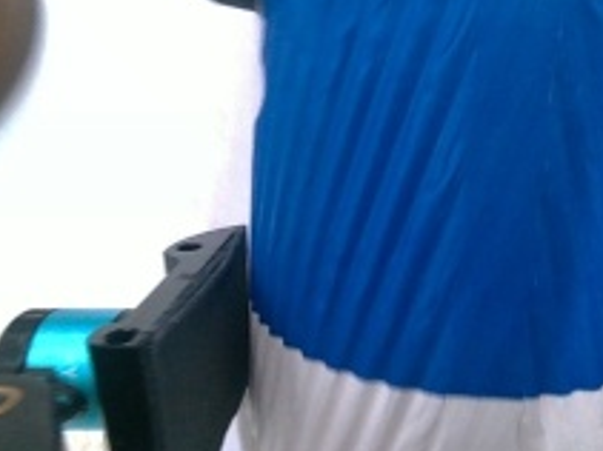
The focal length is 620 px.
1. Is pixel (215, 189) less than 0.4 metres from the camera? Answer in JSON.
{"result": true}
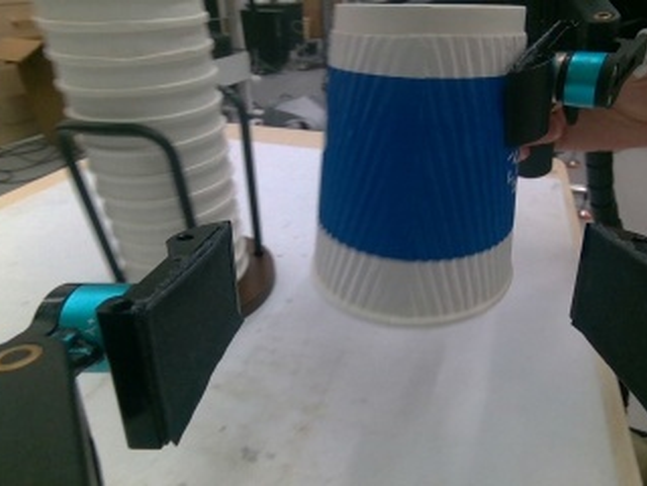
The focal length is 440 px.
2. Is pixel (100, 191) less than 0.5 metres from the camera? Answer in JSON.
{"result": true}
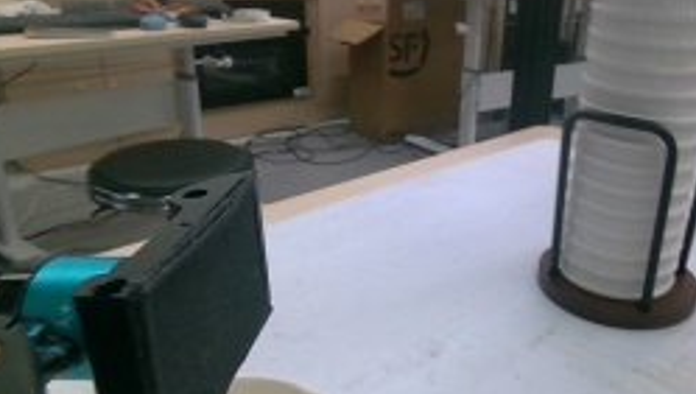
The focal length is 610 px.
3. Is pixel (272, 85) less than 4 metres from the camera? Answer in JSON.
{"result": true}
